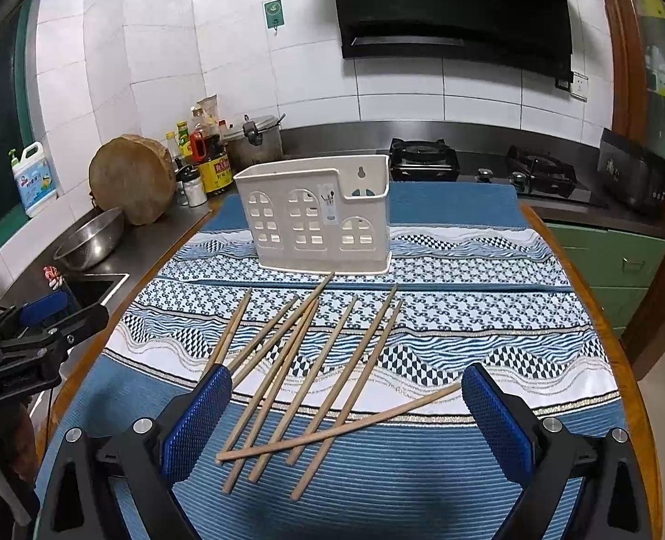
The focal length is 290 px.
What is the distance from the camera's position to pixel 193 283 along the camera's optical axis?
0.420 meters

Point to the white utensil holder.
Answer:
(322,221)

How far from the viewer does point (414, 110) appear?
3.066 ft

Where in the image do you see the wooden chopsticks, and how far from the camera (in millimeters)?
[309, 383], 253 millimeters

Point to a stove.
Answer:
(484,165)

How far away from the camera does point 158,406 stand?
243mm

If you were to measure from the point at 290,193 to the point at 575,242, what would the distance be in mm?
742

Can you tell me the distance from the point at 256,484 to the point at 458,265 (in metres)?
0.350

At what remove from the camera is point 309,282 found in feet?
1.229

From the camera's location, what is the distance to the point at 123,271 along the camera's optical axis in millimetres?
544

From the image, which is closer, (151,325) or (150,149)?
(151,325)

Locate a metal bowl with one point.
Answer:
[91,240]

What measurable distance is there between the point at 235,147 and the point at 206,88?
1.436 ft

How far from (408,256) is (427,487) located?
0.303m

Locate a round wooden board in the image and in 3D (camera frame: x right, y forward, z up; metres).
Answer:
[132, 184], at (-0.604, 0.676, 0.267)

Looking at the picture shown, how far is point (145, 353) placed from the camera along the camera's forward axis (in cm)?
30.7

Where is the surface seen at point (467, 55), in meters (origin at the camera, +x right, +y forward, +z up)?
(0.460, 0.707, 0.771)

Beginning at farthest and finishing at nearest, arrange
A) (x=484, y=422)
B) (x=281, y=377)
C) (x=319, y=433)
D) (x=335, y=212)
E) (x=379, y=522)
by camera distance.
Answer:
1. (x=335, y=212)
2. (x=281, y=377)
3. (x=319, y=433)
4. (x=379, y=522)
5. (x=484, y=422)

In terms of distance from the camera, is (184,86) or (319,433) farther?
(184,86)

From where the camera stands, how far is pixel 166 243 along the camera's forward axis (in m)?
0.614

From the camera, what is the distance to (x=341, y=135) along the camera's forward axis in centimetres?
103.2

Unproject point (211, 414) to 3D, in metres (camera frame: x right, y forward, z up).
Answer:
(-0.046, 0.090, -0.053)
